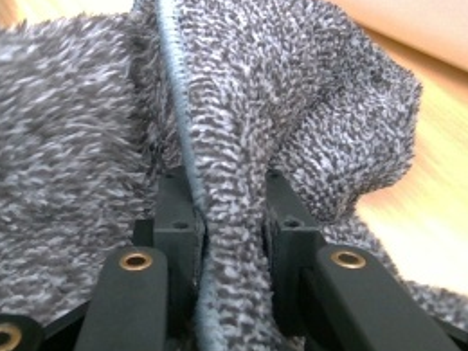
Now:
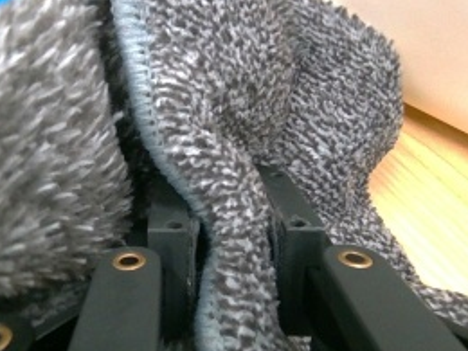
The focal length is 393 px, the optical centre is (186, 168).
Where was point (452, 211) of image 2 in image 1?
out of view
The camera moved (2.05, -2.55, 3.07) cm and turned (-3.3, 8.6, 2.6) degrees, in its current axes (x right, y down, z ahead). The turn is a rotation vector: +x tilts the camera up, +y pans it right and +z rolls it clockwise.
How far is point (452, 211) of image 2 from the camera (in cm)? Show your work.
In image 1: out of view, so can't triangulate
Depth by eye ≈ 13.3 cm
